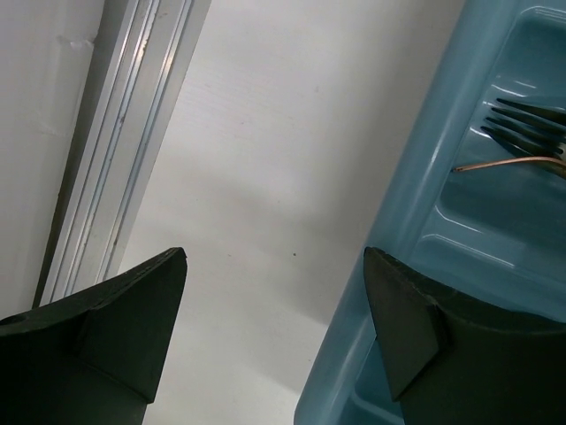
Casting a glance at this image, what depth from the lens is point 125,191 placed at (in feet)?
0.97

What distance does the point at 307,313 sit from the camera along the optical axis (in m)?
0.26

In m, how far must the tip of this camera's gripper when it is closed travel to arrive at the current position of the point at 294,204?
0.11

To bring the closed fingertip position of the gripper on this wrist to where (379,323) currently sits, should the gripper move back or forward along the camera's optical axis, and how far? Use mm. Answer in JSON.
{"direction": "back", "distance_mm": 25}

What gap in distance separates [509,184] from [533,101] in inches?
1.98

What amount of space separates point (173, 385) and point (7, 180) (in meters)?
0.23

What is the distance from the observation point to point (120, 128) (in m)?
0.30

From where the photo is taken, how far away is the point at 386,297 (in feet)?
0.38

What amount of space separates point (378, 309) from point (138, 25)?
0.30m

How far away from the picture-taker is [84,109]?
0.34 metres

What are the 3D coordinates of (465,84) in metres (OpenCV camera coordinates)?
(0.075, -0.055, 0.143)

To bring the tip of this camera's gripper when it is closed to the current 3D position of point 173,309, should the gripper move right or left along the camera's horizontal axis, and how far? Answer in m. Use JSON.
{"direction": "left", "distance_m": 0.039}

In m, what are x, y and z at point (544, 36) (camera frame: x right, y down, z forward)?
(0.133, -0.093, 0.177)

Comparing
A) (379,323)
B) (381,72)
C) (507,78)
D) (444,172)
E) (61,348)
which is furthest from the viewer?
(381,72)

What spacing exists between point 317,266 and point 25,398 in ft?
0.67

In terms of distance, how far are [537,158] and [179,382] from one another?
30.7 cm

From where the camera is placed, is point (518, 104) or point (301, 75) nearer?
point (518, 104)

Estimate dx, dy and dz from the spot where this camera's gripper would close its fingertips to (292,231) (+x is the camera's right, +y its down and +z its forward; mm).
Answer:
(11, -6, 107)

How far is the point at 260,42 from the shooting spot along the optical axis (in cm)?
25.2

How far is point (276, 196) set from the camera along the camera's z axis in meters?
0.26

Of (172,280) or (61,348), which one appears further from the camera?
(172,280)

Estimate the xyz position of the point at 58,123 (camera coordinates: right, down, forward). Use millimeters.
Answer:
(-217, -90, 328)

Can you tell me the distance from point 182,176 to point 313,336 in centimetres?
16.0

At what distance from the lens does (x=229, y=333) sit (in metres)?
0.27

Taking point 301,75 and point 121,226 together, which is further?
point 121,226

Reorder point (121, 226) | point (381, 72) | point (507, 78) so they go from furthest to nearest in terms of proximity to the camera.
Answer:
point (121, 226), point (381, 72), point (507, 78)

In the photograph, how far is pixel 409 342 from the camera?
0.10 metres
